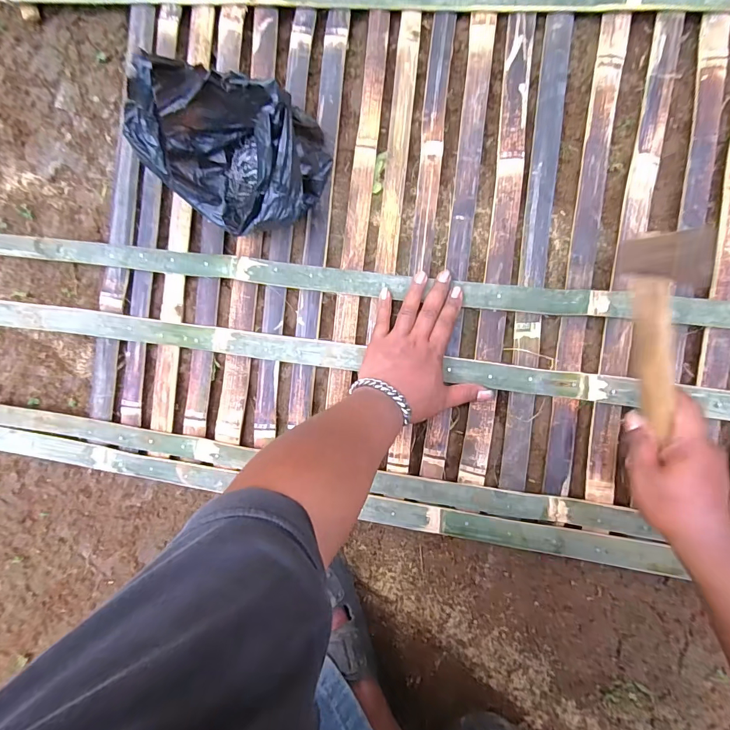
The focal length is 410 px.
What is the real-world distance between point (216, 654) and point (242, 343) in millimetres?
397

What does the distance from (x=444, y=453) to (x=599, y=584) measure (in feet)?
0.774

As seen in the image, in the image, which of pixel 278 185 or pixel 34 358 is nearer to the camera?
pixel 278 185

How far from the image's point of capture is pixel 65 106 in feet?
1.885

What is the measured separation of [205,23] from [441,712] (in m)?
0.917

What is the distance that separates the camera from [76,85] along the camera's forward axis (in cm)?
57.2

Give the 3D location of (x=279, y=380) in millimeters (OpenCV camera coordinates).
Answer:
(-111, 20, 528)

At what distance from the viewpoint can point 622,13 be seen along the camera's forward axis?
465 mm

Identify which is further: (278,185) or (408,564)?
(408,564)

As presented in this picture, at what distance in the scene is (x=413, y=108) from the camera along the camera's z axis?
19.68 inches

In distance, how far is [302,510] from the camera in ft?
0.801

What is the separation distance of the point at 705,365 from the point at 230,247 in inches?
22.94

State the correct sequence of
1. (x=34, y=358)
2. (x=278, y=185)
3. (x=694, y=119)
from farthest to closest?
(x=34, y=358), (x=694, y=119), (x=278, y=185)

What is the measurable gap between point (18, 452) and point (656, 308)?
781 millimetres

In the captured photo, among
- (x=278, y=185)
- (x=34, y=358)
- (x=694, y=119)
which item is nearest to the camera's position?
(x=278, y=185)

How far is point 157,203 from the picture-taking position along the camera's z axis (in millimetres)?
540

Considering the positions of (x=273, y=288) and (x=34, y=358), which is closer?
(x=273, y=288)

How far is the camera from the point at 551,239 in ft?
1.604

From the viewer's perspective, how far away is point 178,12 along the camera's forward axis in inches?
20.81

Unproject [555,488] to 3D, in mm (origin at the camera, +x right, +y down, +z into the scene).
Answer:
(224, 145, 479)

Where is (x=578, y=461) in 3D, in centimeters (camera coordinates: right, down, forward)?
(25.3, 11.5, 48.5)

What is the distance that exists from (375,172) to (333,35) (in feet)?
0.569

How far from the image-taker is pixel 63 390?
58.7cm
